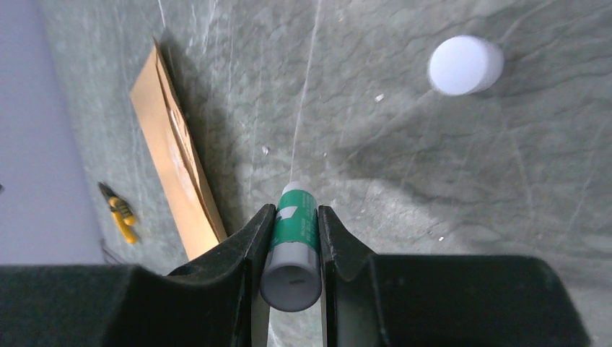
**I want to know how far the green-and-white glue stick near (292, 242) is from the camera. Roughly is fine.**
Approximately 11 cm

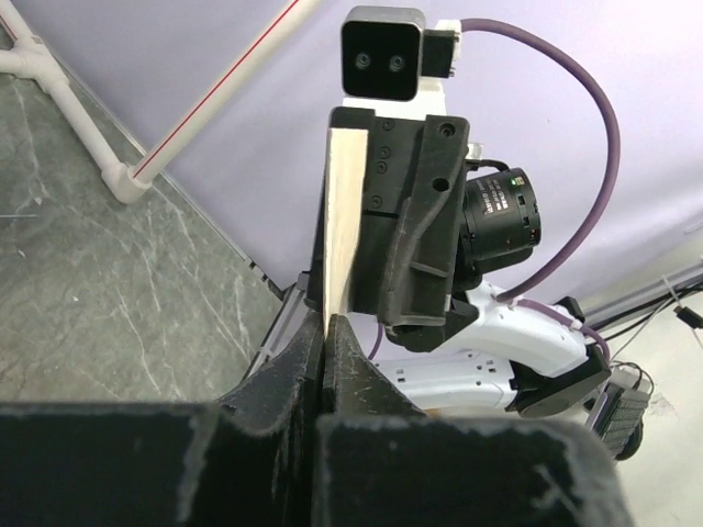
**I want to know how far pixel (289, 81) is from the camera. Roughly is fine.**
Approximately 66 cm

